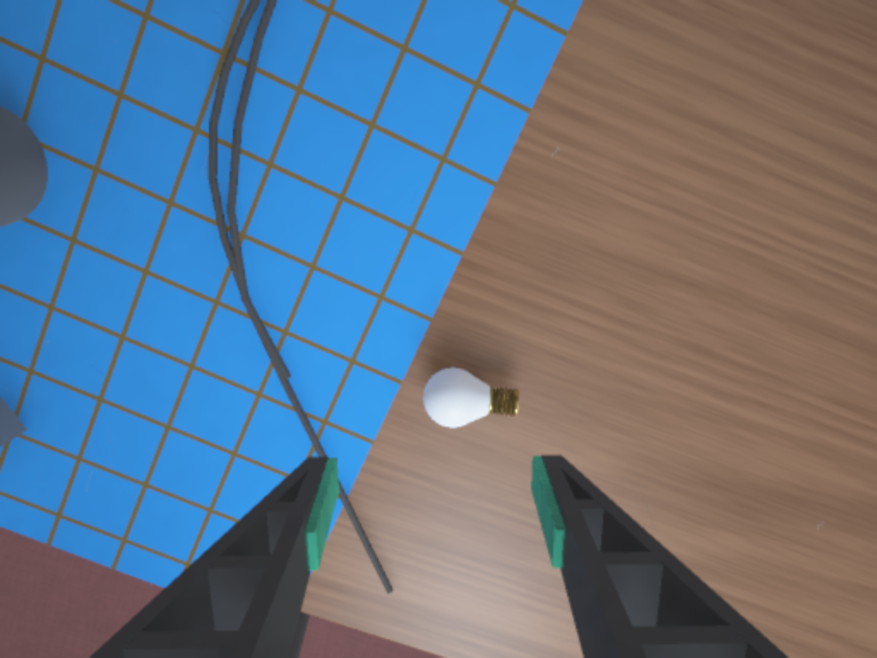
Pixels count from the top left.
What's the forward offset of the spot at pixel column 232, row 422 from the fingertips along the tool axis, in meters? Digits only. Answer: 0.118
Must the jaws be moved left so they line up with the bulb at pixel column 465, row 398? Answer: Nope
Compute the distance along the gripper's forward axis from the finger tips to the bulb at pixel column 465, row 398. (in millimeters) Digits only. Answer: 97
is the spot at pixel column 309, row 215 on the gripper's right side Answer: Nope
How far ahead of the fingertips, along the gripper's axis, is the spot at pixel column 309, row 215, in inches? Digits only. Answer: 4.8
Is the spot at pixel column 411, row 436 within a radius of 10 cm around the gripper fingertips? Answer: Nope
